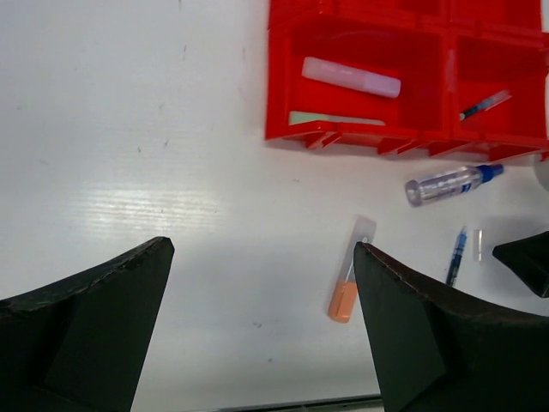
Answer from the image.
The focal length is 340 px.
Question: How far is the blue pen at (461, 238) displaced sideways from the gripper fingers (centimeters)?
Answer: 23.7 cm to the right.

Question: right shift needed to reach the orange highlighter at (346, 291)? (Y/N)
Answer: Y

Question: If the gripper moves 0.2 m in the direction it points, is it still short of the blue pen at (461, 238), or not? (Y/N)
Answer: N

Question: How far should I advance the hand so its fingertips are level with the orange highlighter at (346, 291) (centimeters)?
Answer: Approx. 8.1 cm.

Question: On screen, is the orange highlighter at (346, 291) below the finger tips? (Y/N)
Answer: Y.

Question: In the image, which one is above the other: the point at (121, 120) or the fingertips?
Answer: The point at (121, 120).

